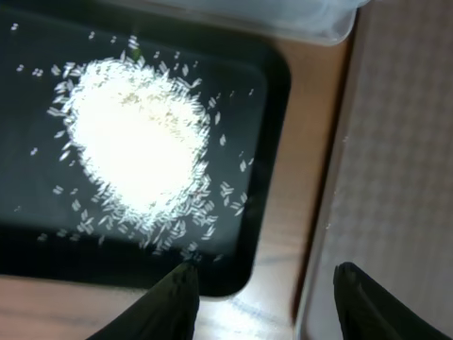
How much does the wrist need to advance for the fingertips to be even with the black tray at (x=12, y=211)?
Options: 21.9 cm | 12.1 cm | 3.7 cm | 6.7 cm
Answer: 12.1 cm
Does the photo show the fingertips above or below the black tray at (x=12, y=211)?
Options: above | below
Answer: below
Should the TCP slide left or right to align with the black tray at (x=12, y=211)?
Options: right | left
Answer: left
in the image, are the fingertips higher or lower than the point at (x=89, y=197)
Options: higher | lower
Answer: lower
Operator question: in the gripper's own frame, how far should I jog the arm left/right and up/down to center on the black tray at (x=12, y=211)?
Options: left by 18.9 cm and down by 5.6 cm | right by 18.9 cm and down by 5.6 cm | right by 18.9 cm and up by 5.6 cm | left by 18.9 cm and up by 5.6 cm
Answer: left by 18.9 cm and down by 5.6 cm
